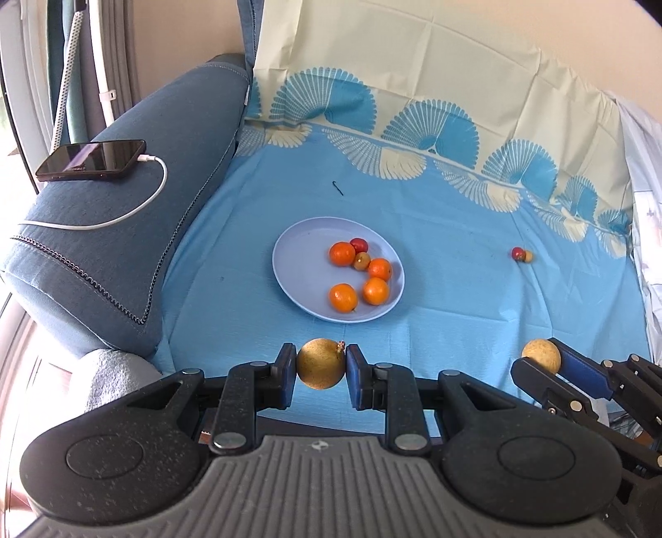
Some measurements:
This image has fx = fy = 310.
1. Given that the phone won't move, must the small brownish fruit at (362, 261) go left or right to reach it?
left
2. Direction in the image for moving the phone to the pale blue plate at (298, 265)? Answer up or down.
down
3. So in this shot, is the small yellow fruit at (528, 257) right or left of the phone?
right
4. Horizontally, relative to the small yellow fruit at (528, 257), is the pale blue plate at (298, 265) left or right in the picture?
left
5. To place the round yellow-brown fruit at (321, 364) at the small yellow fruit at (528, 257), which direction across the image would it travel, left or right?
right
